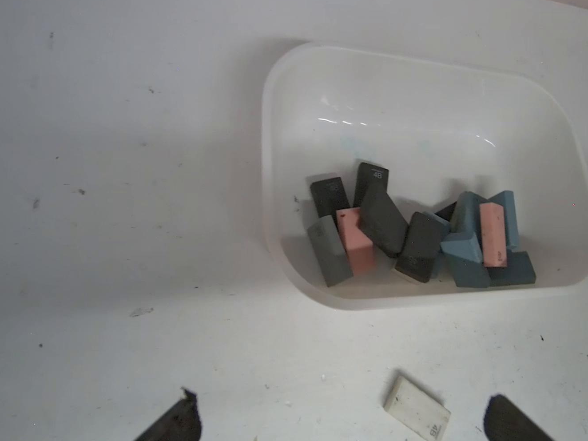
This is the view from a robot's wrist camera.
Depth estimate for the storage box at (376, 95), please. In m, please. Approximately 0.237 metres.
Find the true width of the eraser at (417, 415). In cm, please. 2.7 centimetres or so.
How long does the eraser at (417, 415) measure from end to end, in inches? About 1.9 inches.
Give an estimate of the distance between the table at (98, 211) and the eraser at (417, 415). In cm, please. It's about 25.4 centimetres.
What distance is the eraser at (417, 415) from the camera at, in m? It's about 0.212 metres away.
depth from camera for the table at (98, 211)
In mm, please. Looks like 199 millimetres.
